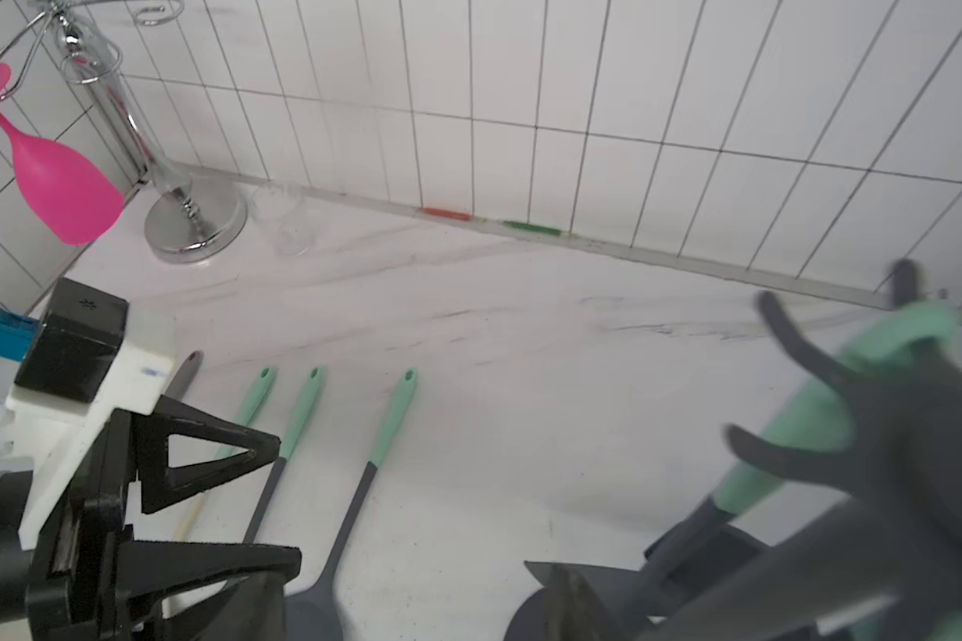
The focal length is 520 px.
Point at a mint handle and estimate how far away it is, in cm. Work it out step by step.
Position in the image: (409, 378)
Edges: (373, 464), (414, 368)
Span in pixels = √((414 − 373)² + (464 − 368)²) = 104 px
Actual span ≈ 10.7 cm
Distance from the camera = focal length × actual span ÷ span in pixels = 520 × 10.7 ÷ 104 = 53.5 cm
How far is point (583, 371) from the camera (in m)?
0.569
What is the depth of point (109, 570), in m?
0.216
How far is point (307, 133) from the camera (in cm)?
74.9
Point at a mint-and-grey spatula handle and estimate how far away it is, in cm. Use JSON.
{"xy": [315, 378], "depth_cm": 59.8}
